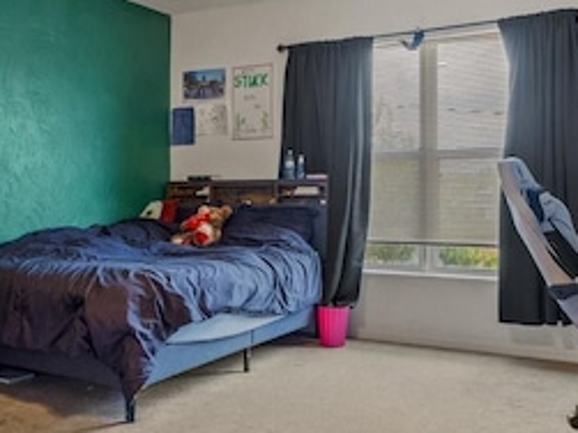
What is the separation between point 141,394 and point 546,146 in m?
2.75

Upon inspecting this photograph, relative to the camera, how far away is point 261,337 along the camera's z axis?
4213mm

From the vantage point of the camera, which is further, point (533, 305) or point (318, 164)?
point (318, 164)

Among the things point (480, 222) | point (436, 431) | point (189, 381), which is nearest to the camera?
point (436, 431)

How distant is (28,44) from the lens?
4478 millimetres

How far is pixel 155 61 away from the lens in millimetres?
5564

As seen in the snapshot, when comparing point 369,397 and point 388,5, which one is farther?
point 388,5

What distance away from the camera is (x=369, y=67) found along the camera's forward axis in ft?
16.1

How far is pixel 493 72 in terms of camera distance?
4639mm

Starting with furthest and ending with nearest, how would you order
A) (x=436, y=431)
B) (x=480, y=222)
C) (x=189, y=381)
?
(x=480, y=222)
(x=189, y=381)
(x=436, y=431)

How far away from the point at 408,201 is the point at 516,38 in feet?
4.10

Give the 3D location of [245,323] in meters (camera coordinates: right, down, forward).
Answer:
(-0.25, 0.61, 3.95)

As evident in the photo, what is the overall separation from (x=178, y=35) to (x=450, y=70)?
2.22 metres

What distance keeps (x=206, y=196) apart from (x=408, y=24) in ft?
6.18

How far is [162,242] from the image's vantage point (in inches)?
188

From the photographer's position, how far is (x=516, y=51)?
173 inches

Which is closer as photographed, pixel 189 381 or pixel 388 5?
pixel 189 381

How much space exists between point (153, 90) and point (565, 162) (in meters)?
3.05

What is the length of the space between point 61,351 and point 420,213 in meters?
2.64

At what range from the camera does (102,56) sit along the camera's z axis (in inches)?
199

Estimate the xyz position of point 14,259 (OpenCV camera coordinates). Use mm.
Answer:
(-1494, 236, 3812)

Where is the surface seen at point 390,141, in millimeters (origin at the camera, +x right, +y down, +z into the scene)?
(703, -516, 5003)

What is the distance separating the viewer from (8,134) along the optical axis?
171 inches
